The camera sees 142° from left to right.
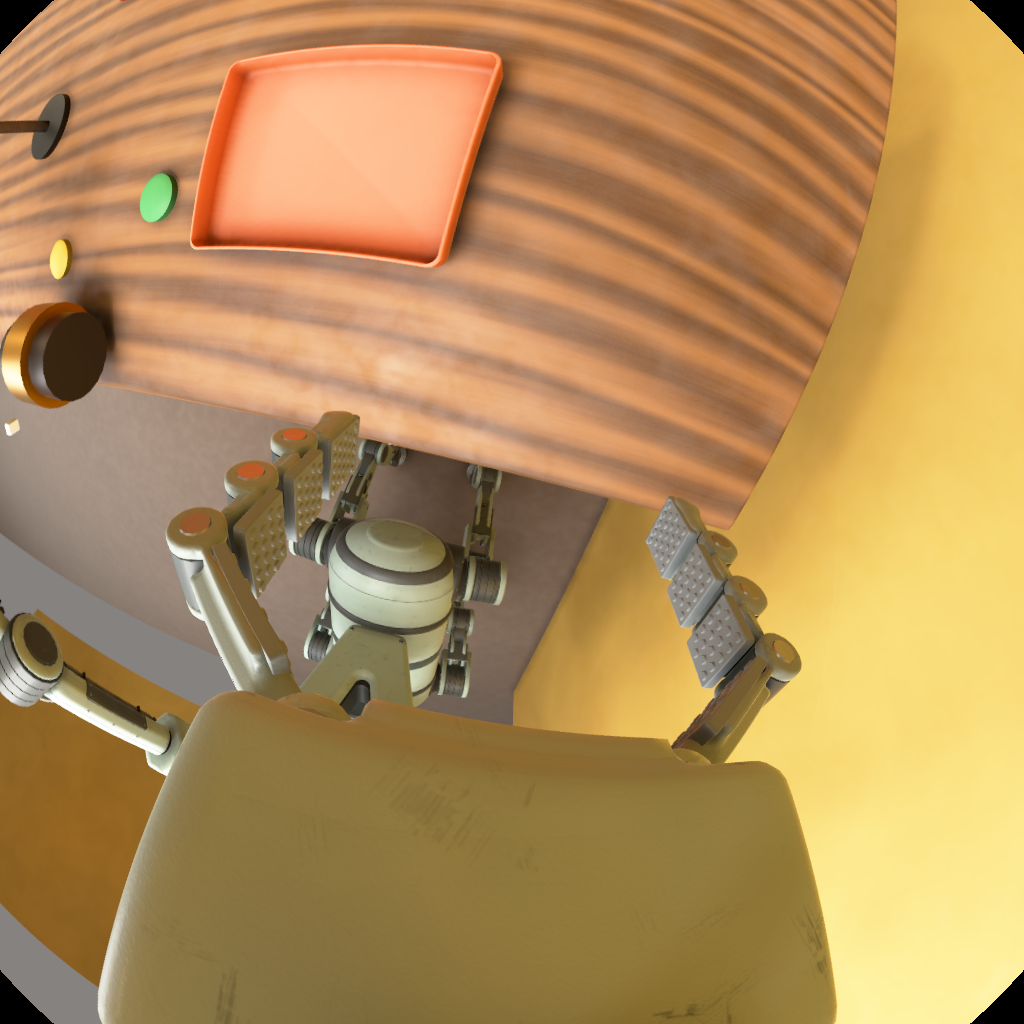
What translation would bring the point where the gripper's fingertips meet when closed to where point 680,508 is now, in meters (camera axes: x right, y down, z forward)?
(0.061, 0.010, -0.007)

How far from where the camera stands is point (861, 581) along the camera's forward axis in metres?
0.349

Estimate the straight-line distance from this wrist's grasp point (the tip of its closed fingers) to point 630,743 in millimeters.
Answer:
110

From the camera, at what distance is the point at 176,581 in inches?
64.02

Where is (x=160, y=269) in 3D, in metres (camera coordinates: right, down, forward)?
(-0.330, -0.227, 0.240)

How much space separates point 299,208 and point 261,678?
1.093ft

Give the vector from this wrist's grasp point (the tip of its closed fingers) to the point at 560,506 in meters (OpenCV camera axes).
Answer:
(0.155, -0.006, 1.169)

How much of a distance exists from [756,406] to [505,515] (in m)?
1.064

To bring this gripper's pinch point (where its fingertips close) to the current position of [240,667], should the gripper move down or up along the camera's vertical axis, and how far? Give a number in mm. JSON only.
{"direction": "down", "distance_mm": 38}

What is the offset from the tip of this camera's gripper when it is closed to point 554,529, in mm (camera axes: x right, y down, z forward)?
(141, 70, 1219)

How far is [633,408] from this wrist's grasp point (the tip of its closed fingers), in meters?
0.210

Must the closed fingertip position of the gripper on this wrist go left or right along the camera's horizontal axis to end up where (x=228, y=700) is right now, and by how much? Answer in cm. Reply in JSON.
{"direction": "left", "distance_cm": 3.2}

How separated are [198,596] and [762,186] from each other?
39.7 cm

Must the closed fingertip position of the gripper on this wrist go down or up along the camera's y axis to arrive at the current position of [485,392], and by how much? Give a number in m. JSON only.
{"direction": "up", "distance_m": 0.083}

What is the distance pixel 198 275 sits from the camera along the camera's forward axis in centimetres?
25.0

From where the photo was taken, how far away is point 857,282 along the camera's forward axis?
37.8 centimetres

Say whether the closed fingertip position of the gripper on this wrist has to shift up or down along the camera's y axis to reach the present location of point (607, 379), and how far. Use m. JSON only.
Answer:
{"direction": "up", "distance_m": 0.092}

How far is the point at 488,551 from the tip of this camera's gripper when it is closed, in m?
0.842

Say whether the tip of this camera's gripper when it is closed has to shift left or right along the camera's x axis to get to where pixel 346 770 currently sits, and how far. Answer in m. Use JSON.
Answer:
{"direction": "left", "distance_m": 0.017}

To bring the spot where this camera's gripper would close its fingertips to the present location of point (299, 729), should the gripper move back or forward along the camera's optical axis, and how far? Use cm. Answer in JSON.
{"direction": "back", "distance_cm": 11.3}
